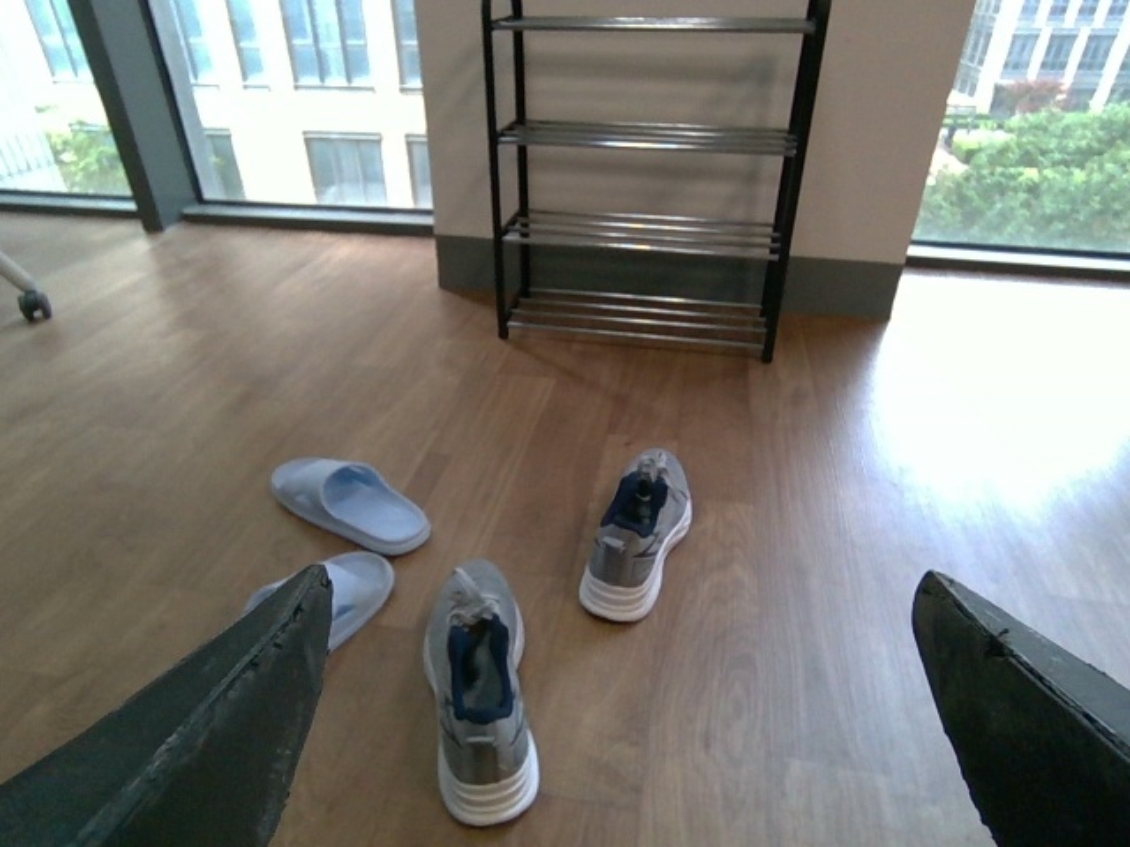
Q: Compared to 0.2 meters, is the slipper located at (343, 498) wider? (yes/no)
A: no
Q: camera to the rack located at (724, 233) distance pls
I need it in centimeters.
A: Somewhere near 132.4 centimeters.
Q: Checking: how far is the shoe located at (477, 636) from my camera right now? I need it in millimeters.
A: The shoe located at (477, 636) sits about 567 millimeters away.
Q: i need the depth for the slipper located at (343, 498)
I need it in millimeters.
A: Maybe 842 millimeters.
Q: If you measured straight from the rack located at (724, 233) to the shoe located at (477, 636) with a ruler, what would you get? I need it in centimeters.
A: Estimated: 100.0 centimeters.
